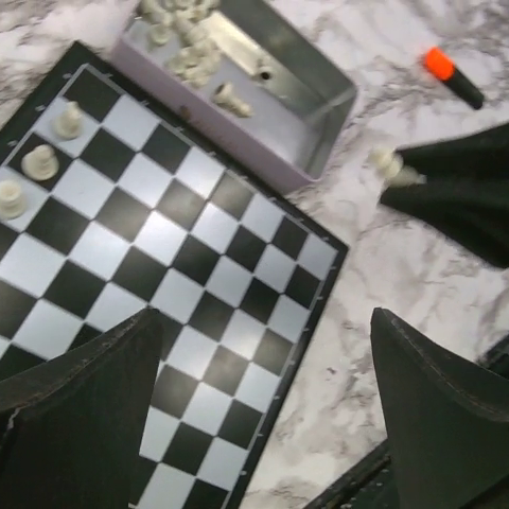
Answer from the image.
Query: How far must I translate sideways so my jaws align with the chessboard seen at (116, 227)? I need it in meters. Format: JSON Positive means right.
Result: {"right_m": -0.115}
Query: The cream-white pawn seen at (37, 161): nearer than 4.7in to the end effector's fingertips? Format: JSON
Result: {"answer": false}
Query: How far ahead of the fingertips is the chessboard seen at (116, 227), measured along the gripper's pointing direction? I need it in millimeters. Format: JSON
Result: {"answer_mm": 150}
